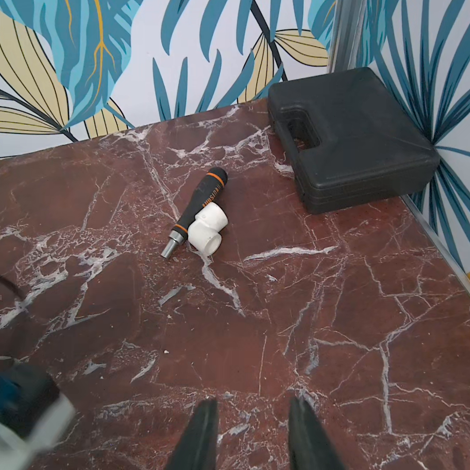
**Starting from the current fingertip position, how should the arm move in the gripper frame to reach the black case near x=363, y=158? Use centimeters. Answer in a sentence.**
15.0 cm to the right, 0.4 cm up and 35.0 cm forward to get there.

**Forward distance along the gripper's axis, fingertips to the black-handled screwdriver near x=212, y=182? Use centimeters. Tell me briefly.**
37.0 cm or so.

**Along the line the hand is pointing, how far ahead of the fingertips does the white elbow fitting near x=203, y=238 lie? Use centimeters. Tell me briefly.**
29.4 cm or so.

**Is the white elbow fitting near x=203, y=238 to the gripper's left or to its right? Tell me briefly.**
Left, no doubt.

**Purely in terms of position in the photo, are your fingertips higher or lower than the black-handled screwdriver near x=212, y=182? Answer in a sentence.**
In the photo, the fingertips appear lower than the black-handled screwdriver near x=212, y=182.

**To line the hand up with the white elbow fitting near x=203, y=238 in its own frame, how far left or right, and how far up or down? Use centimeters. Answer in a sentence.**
Move the gripper 6.4 cm to the left and 8.2 cm down.

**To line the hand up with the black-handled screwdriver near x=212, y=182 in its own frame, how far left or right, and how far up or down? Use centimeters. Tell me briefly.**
It's 5.9 cm to the left and 3.4 cm down.

